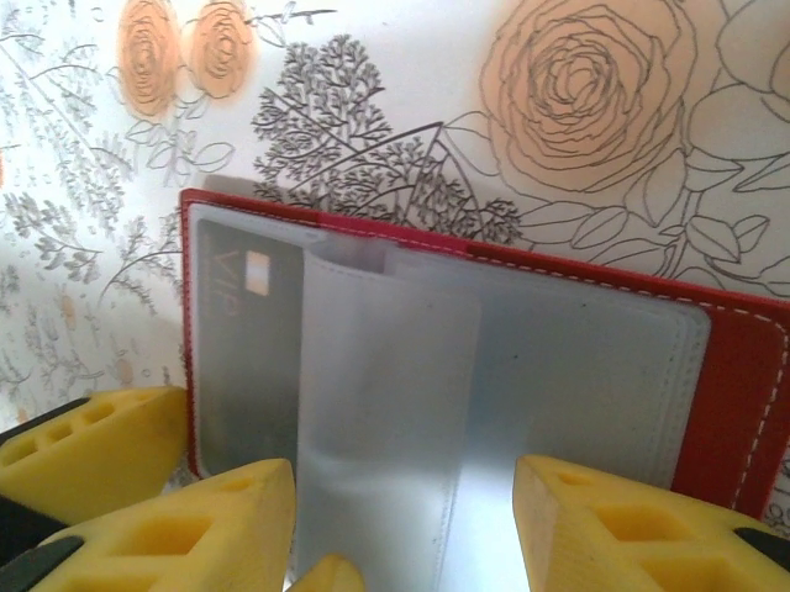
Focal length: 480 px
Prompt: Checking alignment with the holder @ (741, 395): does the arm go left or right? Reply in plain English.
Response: Relative to my fingers, the holder @ (741, 395) is on my right.

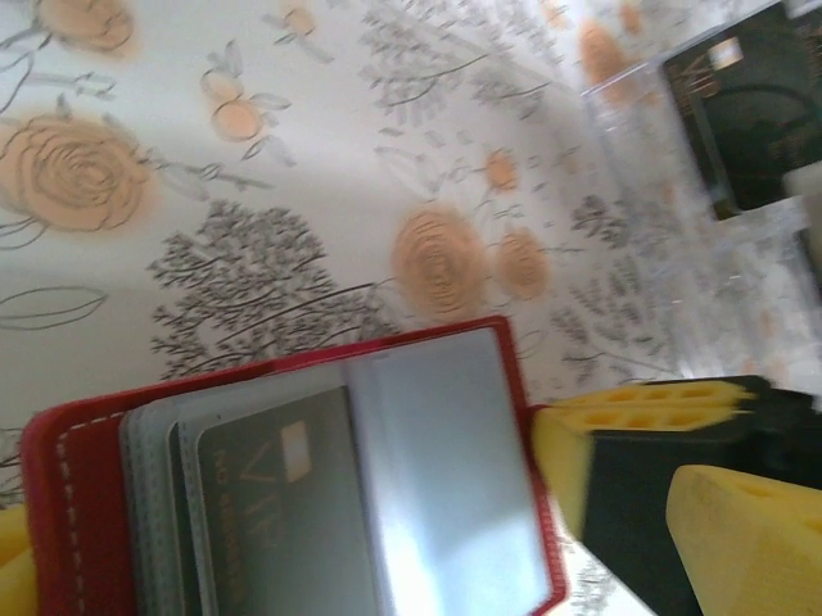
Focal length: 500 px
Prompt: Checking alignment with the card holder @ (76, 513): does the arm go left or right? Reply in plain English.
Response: Relative to my fingers, the card holder @ (76, 513) is on my left.

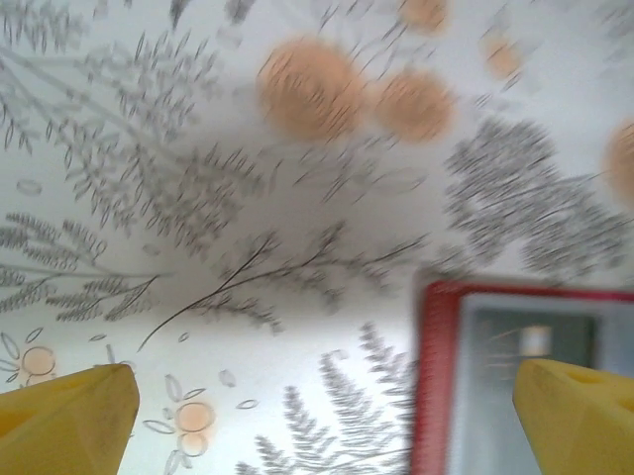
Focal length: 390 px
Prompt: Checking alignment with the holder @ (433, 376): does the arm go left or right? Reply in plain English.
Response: Relative to my fingers, the holder @ (433, 376) is on my right.

